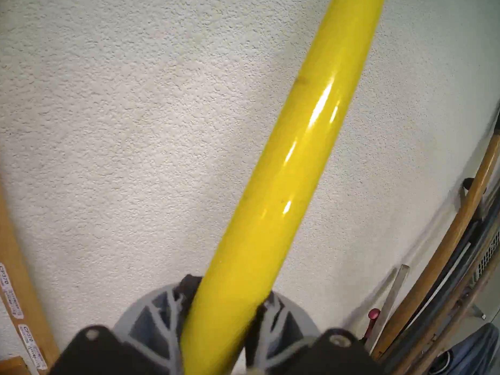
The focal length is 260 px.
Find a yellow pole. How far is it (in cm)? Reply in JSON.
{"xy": [243, 271], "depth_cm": 10.4}
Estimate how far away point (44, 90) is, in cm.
19.5
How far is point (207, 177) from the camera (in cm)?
28.7
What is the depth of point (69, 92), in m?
0.203
